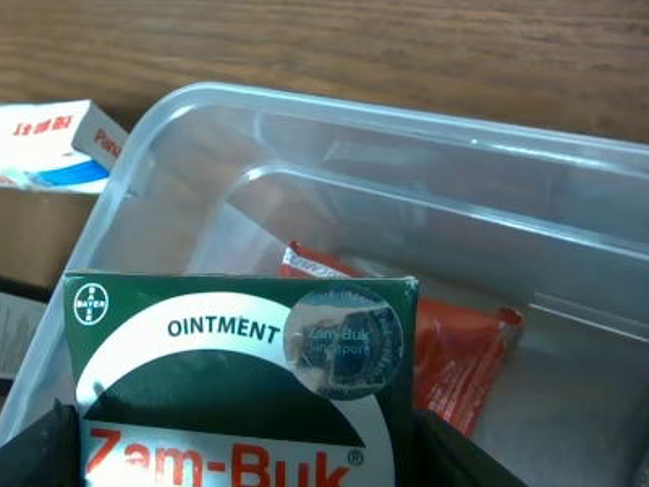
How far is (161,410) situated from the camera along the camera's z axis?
0.080m

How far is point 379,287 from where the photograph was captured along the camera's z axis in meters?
0.082

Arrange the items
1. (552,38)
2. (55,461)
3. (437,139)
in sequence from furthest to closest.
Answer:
(552,38) → (437,139) → (55,461)

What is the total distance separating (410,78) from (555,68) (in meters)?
0.051

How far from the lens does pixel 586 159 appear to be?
0.290 ft

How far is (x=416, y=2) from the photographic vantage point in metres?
0.229

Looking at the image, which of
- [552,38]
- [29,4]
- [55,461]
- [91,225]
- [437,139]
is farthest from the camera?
[29,4]

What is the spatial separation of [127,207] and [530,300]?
126 millimetres

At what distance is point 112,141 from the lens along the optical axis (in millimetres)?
228

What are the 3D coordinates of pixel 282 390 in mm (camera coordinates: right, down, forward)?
(-7, 23, 80)

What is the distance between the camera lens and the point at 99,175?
22.9 cm

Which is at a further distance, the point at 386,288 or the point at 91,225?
the point at 91,225

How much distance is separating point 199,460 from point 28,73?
0.330 m

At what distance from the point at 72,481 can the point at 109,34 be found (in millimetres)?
286

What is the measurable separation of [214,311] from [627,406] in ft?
0.439

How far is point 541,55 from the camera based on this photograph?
0.203 metres

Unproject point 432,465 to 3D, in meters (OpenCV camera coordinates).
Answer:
(0.017, 0.035, 0.085)

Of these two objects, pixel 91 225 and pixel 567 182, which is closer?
pixel 567 182

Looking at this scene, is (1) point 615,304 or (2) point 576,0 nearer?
(1) point 615,304

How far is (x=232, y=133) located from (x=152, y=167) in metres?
0.021

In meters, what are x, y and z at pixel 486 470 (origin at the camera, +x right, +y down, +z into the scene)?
(0.022, 0.031, 0.074)

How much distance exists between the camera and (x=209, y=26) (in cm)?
26.9

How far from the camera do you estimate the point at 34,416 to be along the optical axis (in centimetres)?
11.1
